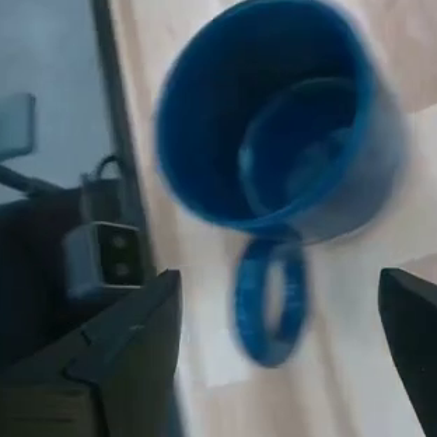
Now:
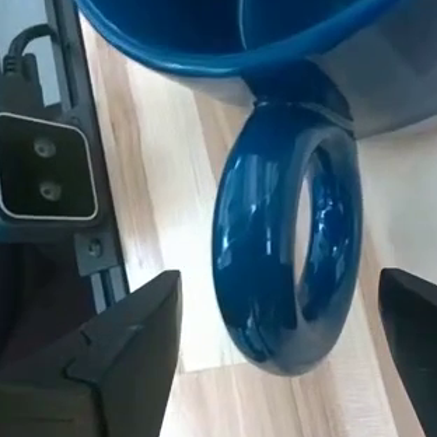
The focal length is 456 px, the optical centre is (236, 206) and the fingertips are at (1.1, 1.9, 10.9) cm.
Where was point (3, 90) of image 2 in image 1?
[94, 205]
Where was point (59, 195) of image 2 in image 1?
[126, 272]
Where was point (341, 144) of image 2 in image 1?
[293, 250]
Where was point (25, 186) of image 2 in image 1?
[109, 267]
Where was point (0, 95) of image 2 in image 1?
[93, 209]
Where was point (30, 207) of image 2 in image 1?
[110, 280]
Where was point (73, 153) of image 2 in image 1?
[134, 244]
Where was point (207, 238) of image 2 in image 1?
[225, 306]
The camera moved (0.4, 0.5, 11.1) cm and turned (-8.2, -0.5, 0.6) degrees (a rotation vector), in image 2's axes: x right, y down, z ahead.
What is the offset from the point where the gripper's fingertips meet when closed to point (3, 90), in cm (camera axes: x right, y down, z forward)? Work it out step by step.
Match in image 1: (94, 205)
Lens distortion: small
Without the rotation = (94, 205) rotated by (8.2, 0.5, -0.6) degrees = (97, 141)
Disparity in x = 97 - 3 = 94 px
Pixels from centre = 97 - 236 = -139 px
Depth = (focal length * move right - pixels from centre * move ahead) / disparity = (456 * 0.4 - (-139) * 11.1) / 94 = (182.4 - (-1542.9)) / 94 = 1725.3 / 94 = 18.4 cm
Right of the camera = (x - centre x) * depth / focal length = (3 - 236) * 18.4 / 456 = -9.4 cm
Down from the camera = (y - centre y) * depth / focal length = (90 - 206) * 18.4 / 456 = -4.7 cm
Offset = (right, down, depth) - fingertips = (-9.4, -4.7, 18.4) - (1.1, 1.9, 10.9) = (-10.5, -6.6, 7.5) cm
Between the fingers? no
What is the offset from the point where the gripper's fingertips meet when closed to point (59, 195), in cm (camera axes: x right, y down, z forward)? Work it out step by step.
Match in image 1: (126, 272)
Lens distortion: small
Without the rotation = (126, 272) rotated by (8.2, 0.5, -0.6) degrees = (132, 207)
Disparity in x = 132 - 59 = 73 px
Pixels from centre = 132 - 236 = -104 px
Depth = (focal length * move right - pixels from centre * move ahead) / disparity = (456 * 0.4 - (-104) * 11.1) / 73 = (182.4 - (-1154.4)) / 73 = 1336.8 / 73 = 18.3 cm
Right of the camera = (x - centre x) * depth / focal length = (59 - 236) * 18.3 / 456 = -7.1 cm
Down from the camera = (y - centre y) * depth / focal length = (195 - 206) * 18.3 / 456 = -0.4 cm
Offset = (right, down, depth) - fingertips = (-7.1, -0.4, 18.3) - (1.1, 1.9, 10.9) = (-8.2, -2.3, 7.4) cm
Between the fingers? no
